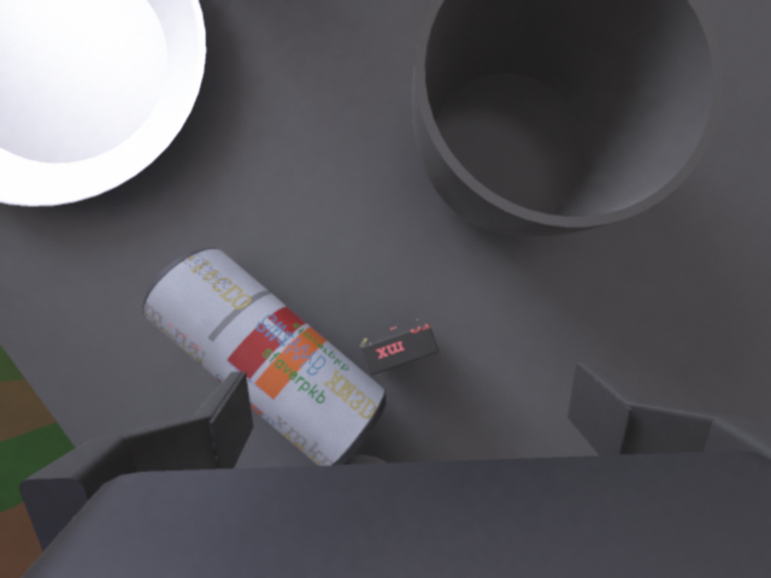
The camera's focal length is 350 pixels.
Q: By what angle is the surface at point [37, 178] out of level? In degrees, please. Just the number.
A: 24
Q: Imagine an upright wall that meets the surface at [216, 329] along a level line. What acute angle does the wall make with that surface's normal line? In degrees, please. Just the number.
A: 1
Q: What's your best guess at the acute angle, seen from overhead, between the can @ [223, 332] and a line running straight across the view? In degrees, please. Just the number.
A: 40
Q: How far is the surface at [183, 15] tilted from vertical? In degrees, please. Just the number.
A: 66
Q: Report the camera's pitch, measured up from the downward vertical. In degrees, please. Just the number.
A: 3
